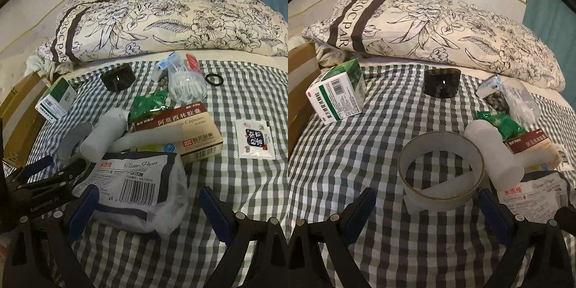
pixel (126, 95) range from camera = 28.2cm
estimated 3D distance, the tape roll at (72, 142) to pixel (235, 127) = 28.2cm
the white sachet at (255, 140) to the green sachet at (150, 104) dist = 16.7cm
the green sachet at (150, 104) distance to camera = 20.1cm
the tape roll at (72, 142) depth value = 23.8cm
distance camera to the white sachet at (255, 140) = 14.8cm
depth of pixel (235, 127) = 17.0cm
